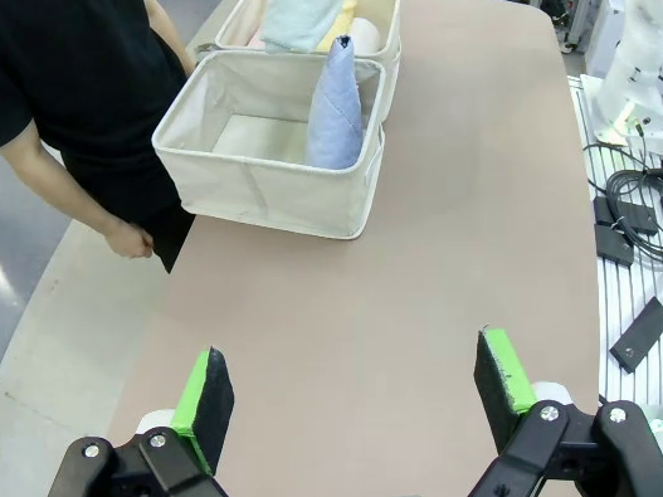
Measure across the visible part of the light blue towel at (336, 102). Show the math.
Actual size ≈ 6.4 cm
Endpoints: (312, 101), (359, 104)
Size in the image = √((359 − 312)² + (104 − 101)²) = 47 px
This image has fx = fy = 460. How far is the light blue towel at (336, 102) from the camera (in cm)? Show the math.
Distance = focal length × actual size / size in the image = 460 × 6.4 / 47 = 62.6 cm
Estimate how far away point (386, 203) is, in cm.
65.3
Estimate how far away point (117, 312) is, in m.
1.58
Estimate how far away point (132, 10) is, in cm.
66.8
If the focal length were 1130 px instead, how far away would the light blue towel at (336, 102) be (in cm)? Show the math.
Distance = focal length × actual size / size in the image = 1130 × 6.4 / 47 = 153.9 cm
